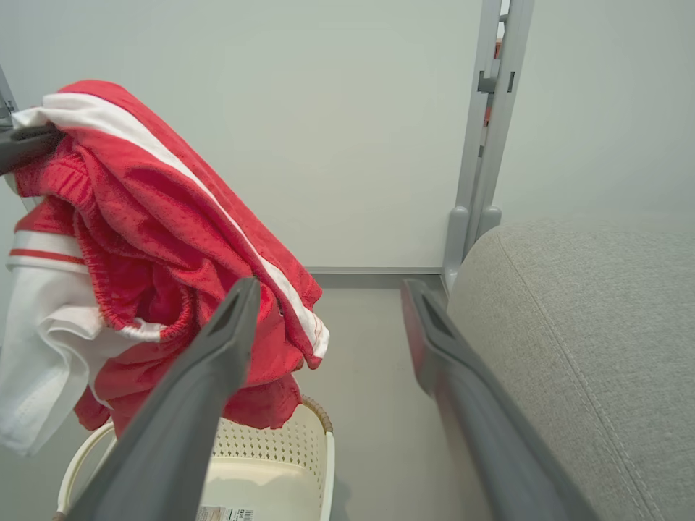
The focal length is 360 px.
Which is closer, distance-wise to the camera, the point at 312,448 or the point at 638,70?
the point at 312,448

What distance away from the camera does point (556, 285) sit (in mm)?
367

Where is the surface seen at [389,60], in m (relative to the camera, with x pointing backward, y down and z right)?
(-0.640, -0.361, 0.076)

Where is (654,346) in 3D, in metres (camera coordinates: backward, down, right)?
(-0.280, 0.065, 0.233)

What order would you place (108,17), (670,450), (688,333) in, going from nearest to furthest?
(670,450) < (688,333) < (108,17)

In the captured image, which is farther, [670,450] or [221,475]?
[221,475]

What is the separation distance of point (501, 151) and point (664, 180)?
0.326 metres

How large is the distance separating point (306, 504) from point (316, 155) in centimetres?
61.2

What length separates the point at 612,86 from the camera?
0.641 metres

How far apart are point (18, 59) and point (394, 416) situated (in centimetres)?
101.0

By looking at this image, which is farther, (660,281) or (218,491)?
(218,491)

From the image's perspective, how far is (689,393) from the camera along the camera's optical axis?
24.4cm

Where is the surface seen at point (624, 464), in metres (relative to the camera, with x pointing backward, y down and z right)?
(-0.229, 0.129, 0.175)

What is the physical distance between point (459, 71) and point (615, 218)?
370 millimetres

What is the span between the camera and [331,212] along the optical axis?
31.45 inches

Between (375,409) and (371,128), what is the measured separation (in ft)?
1.728

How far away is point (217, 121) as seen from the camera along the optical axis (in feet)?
2.299

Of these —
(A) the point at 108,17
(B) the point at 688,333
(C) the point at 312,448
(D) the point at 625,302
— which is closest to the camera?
(B) the point at 688,333

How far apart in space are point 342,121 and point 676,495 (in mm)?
669

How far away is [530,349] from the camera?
335 millimetres

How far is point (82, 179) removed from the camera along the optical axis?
129 millimetres

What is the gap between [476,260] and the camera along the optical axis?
0.498 metres

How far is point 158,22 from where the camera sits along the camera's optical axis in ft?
1.999
